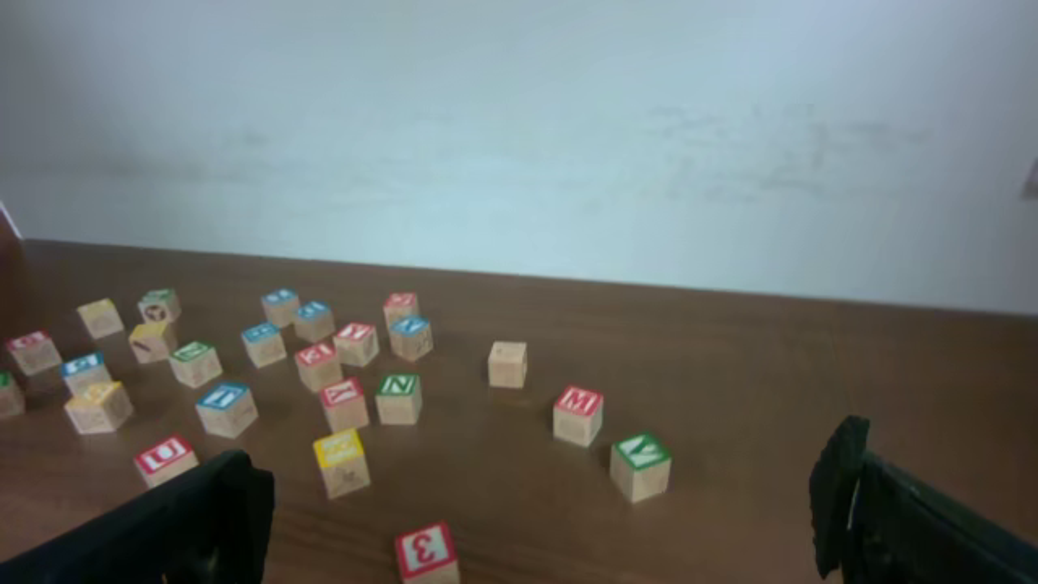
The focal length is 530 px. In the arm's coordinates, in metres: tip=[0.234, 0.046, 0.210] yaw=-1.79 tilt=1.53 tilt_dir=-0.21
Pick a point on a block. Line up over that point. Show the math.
Block: pixel (639, 459)
Going straight down, the gripper lands: below the image
Error right in the image ~ 0.074 m
Error up in the image ~ 0.198 m
Image right, in the arm's axes = (cos(yaw), sin(yaw)) = (cos(-1.79), sin(-1.79)) = (-0.217, -0.976)
Image up, in the arm's axes = (-sin(yaw), cos(yaw)) = (0.976, -0.217)
Move = error right * image right + error up * image up = 0.074 * (-0.217, -0.976) + 0.198 * (0.976, -0.217) = (0.177, -0.115) m
New position = tip + move = (0.234, 0.046) + (0.177, -0.115) = (0.411, -0.069) m
Distance to move = sqrt(0.177**2 + (-0.115)**2) = 0.211 m
Lined up already (within 0.02 m)? 0.211 >= 0.02, so no
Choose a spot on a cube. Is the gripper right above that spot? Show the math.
Cube: pixel (578, 406)
Going straight down, the gripper lands: below the image
Error right in the image ~ 0.038 m
Error up in the image ~ 0.255 m
Image right, in the arm's axes = (cos(yaw), sin(yaw)) = (cos(-1.79), sin(-1.79)) = (-0.217, -0.976)
Image up, in the arm's axes = (-sin(yaw), cos(yaw)) = (0.976, -0.217)
Move = error right * image right + error up * image up = 0.038 * (-0.217, -0.976) + 0.255 * (0.976, -0.217) = (0.241, -0.092) m
New position = tip + move = (0.234, 0.046) + (0.241, -0.092) = (0.475, -0.046) m
Distance to move = sqrt(0.241**2 + (-0.092)**2) = 0.258 m
Lined up (within 0.02 m)? 0.258 >= 0.02, so no
